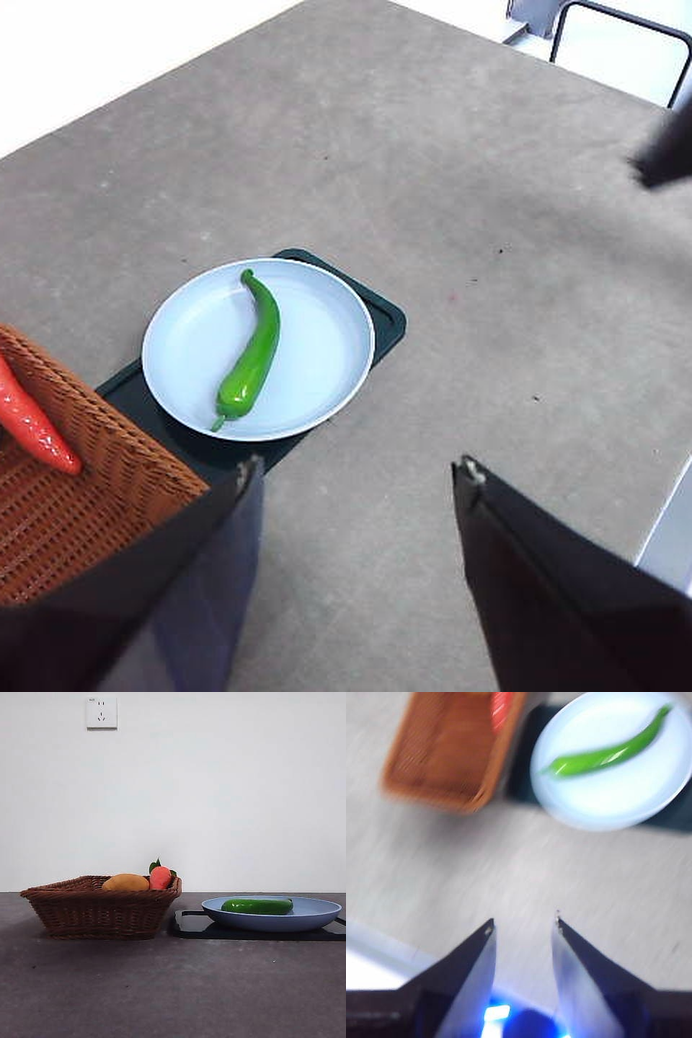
Operator: Could you check if the pepper at (x=250, y=355) is closer to the camera than 40 inches?
Robot: Yep.
Operator: How far from the camera would you say the plate at (x=328, y=370) is, in inches? Leave out the unit.
Robot: 23.0
Operator: what is distance of point (x=556, y=455) to the camera
In inches, please. Leave out the unit.
Robot: 21.1
